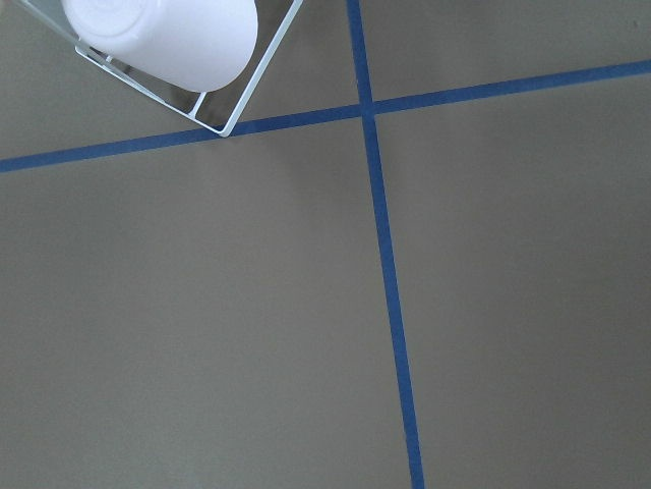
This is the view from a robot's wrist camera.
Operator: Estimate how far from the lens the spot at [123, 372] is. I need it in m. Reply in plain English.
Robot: The spot at [123, 372] sits 0.377 m from the camera.
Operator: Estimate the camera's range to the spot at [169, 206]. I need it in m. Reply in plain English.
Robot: Along the camera's viewing axis, the spot at [169, 206] is 0.371 m out.
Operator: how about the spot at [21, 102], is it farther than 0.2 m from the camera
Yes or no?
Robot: yes
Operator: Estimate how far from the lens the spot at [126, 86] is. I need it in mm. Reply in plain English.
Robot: The camera sees the spot at [126, 86] at a depth of 370 mm.
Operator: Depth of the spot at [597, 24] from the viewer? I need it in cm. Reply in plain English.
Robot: The spot at [597, 24] sits 35.0 cm from the camera.
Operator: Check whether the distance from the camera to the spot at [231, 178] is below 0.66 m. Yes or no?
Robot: yes
